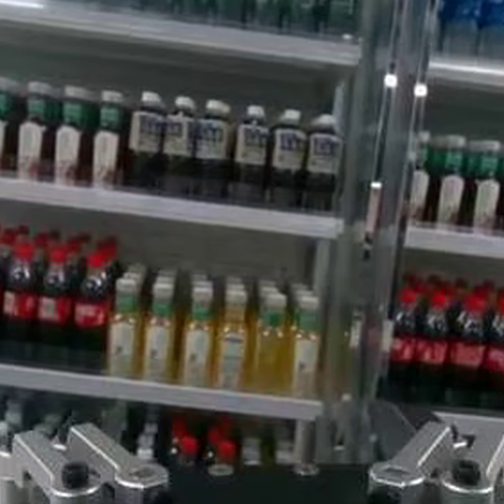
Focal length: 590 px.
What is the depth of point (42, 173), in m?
1.181
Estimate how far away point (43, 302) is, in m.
1.157
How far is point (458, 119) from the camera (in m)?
1.446
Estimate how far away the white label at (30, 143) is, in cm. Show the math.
Physical size ≈ 10.8 cm
Opposite edges: (27, 178), (32, 123)
Apparent size = sqrt((32 - 27)^2 + (178 - 123)^2) = 55 px
Depth = focal length * physical size / apparent size = 590 * 10.8 / 55 = 115.9 cm
